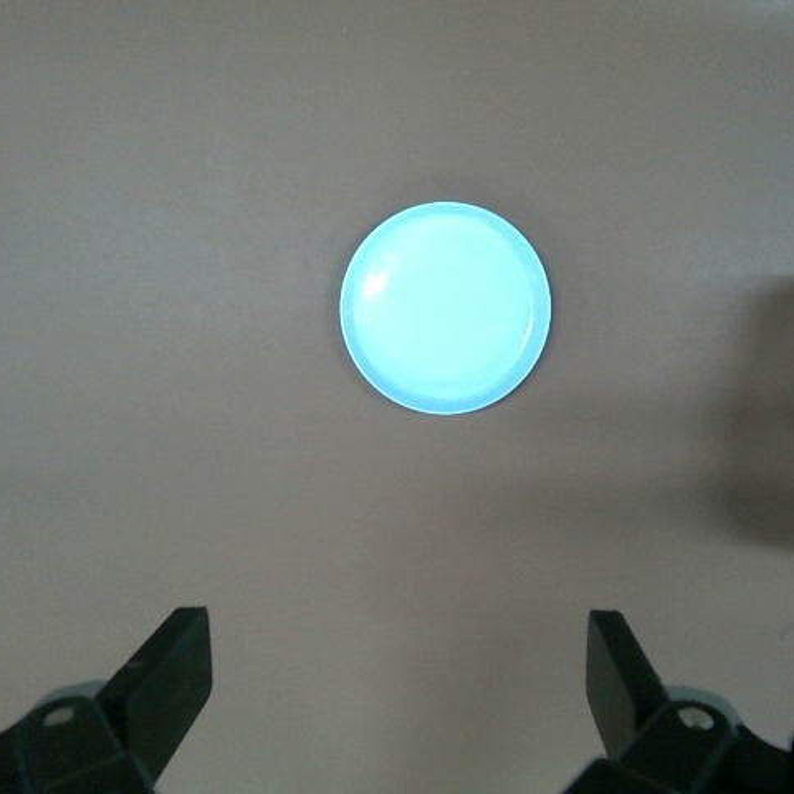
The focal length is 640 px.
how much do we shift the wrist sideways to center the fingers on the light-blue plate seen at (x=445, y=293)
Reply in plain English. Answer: The TCP must translate sideways to align with the light-blue plate seen at (x=445, y=293), by 0.016 m right.
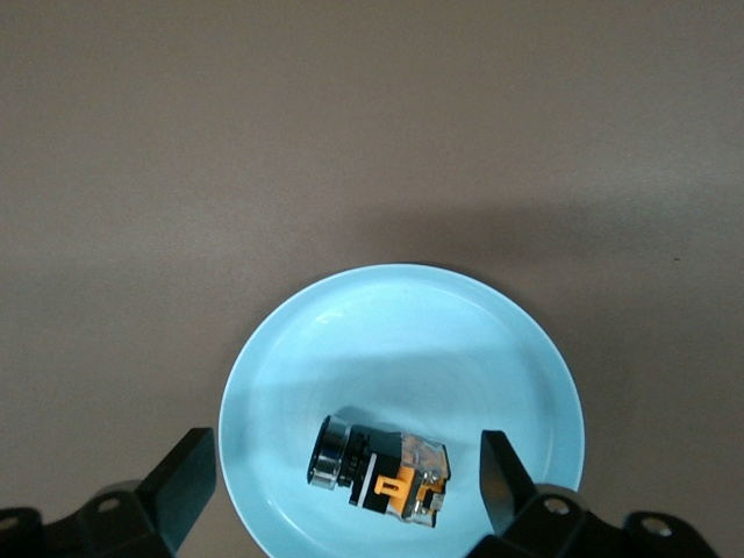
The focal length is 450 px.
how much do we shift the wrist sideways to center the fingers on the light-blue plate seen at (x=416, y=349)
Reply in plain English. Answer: The TCP must translate sideways to align with the light-blue plate seen at (x=416, y=349), by 0.032 m right.
